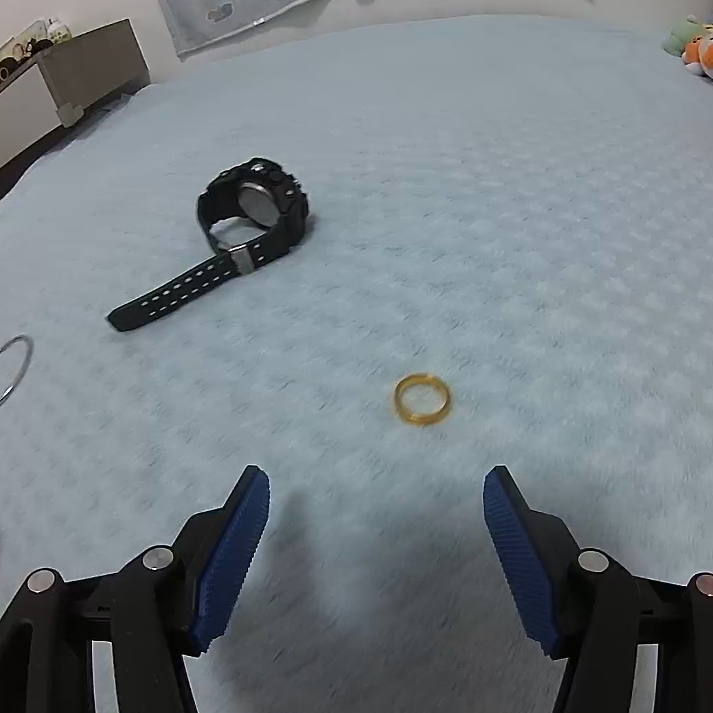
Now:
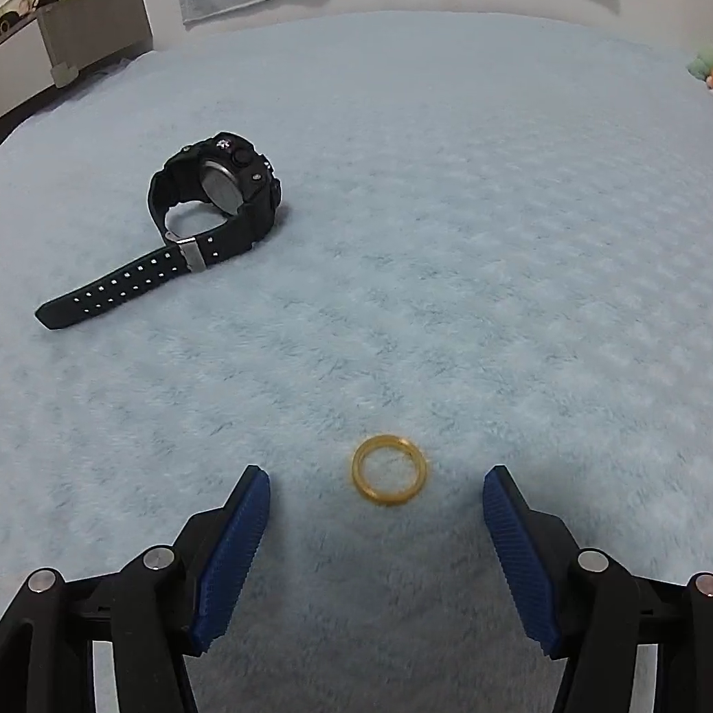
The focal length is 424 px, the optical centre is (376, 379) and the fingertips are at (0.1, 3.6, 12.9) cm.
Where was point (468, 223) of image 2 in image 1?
[469, 214]
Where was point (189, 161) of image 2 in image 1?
[228, 184]
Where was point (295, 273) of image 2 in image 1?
[329, 266]
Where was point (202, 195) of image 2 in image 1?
[240, 212]
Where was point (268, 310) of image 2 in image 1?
[313, 296]
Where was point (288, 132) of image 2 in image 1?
[306, 150]
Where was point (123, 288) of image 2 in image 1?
[184, 292]
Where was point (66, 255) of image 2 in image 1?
[119, 272]
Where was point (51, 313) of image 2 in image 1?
[121, 316]
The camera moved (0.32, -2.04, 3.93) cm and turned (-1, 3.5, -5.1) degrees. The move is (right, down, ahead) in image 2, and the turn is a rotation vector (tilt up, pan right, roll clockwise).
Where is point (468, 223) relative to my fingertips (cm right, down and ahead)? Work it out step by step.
Match in image 1: (469, 214)
Lens distortion: too large to triangulate
Depth by eye ≈ 19.0 cm
Right of the camera ≈ 4.4 cm
Down from the camera ≈ -7.5 cm
From the fingertips = (right, down, depth) - fingertips = (4.4, -7.5, 19.0) - (0.1, 3.6, 12.9) = (4.3, -11.1, 6.1) cm
If I closed now, would that point be between the fingertips? no
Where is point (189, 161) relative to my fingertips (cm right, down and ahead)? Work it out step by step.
Match in image 1: (228, 184)
Lens distortion: too large to triangulate
Depth by eye ≈ 18.1 cm
Right of the camera ≈ -9.6 cm
Down from the camera ≈ -11.2 cm
From the fingertips = (right, down, depth) - fingertips = (-9.6, -11.2, 18.1) - (0.1, 3.6, 12.9) = (-9.7, -14.8, 5.2) cm
If I closed now, would that point be between the fingertips? no
